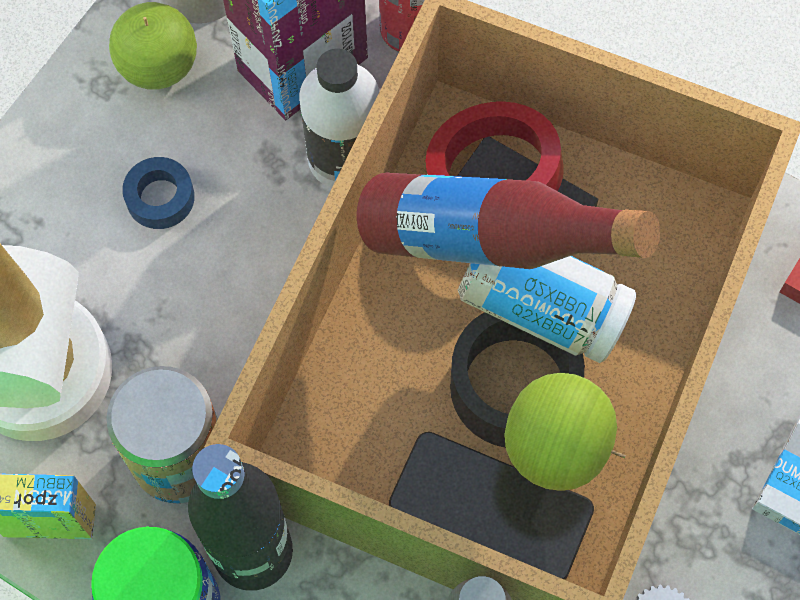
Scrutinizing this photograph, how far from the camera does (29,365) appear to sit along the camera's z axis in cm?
108.6

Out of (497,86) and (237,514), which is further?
(497,86)

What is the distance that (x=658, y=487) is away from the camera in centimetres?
106.4

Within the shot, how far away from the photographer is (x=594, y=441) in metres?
1.08

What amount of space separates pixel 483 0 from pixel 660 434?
1.19 m

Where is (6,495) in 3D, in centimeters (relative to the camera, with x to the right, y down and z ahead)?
(-27.6, 13.7, 110.2)

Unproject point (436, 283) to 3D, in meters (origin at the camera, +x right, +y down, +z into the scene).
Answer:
(0.029, -0.013, 1.246)

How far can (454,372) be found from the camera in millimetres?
1168

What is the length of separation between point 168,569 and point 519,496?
27.2cm

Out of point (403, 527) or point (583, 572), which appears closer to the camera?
point (403, 527)

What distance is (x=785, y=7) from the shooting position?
2241 mm

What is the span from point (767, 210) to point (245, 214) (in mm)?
414

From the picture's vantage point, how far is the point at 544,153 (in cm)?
121.0

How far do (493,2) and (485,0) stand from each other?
0.01 m

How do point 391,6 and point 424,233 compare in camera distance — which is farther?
point 391,6

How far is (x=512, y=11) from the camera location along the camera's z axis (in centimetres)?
224.2

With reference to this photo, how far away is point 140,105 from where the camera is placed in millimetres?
1310
